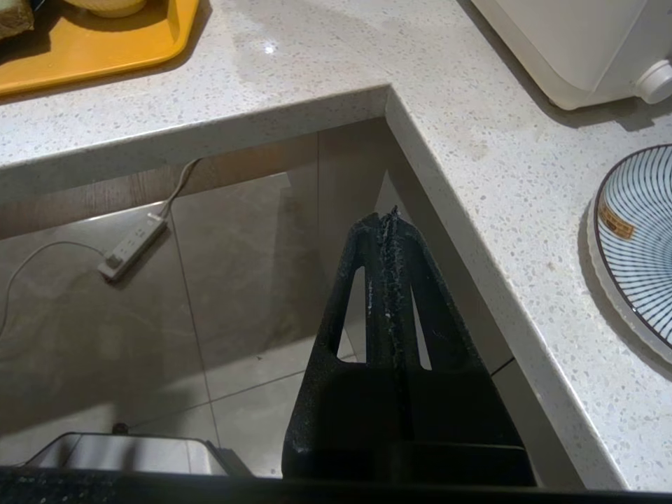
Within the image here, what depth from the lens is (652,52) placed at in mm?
281

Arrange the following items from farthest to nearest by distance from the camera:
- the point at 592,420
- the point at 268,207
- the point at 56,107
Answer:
the point at 268,207, the point at 56,107, the point at 592,420

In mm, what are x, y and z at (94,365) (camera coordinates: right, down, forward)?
(-544, 256, 1009)

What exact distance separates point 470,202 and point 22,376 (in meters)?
1.09

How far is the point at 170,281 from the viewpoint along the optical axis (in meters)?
1.17

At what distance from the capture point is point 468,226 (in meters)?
0.30

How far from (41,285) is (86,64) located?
98.9cm

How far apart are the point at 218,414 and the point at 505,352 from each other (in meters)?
0.81

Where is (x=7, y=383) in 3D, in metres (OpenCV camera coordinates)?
(-0.724, 0.289, 0.987)

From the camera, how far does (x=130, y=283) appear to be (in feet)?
3.75

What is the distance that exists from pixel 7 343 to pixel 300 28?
3.507 feet

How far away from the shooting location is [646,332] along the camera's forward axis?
248mm

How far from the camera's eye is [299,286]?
46.47 inches

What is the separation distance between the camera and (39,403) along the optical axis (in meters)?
0.96

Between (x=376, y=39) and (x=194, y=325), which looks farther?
(x=194, y=325)

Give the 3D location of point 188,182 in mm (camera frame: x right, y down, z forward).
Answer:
(-445, -210, 1366)

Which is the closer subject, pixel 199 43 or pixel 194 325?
pixel 199 43

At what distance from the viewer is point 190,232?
4.160 feet

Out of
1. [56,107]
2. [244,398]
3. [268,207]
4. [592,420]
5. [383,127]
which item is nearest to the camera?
[592,420]

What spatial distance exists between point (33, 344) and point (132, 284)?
9.84 inches

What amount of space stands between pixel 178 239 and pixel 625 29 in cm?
116.7

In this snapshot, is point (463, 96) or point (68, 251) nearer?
point (463, 96)

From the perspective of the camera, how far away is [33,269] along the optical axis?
117.0 centimetres
